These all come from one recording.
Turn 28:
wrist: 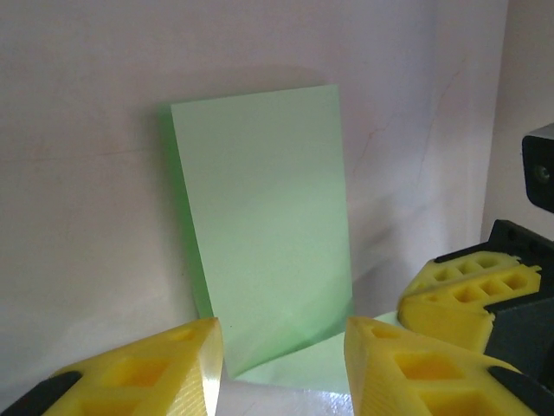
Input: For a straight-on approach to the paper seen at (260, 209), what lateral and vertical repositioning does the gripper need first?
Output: About 1 cm left and 1 cm up.
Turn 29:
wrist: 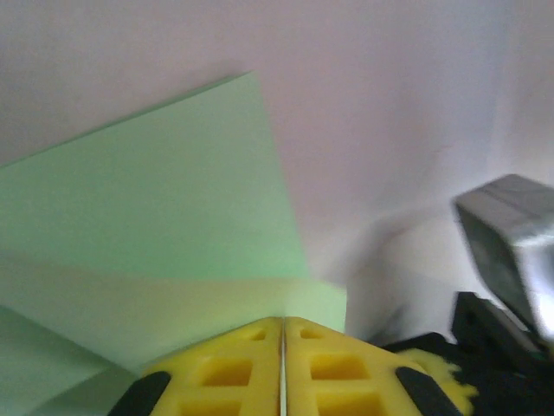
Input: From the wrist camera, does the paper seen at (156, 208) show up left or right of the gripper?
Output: The paper seen at (156, 208)? left.
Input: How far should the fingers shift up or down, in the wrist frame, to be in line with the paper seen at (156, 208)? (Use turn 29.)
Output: A correction of 4 cm up.
